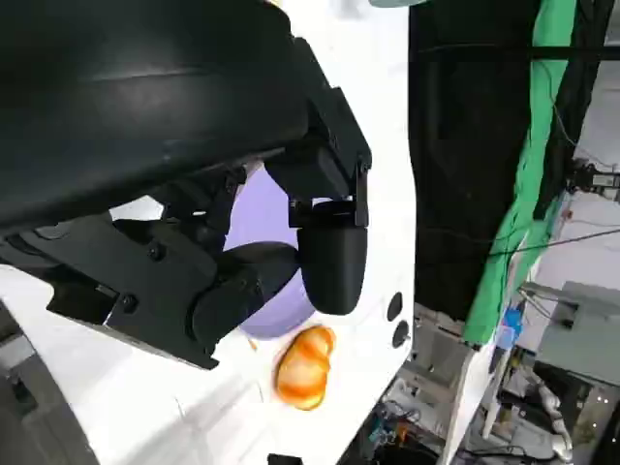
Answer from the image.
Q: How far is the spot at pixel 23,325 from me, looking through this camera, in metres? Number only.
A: 0.226
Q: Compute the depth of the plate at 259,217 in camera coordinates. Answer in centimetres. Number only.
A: 36.3
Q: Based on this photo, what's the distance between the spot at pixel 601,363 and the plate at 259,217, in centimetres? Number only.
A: 108.4
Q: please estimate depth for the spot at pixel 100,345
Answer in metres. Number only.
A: 0.268
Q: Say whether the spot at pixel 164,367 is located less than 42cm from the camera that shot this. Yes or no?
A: Yes.
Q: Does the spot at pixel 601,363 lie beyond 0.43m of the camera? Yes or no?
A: Yes.
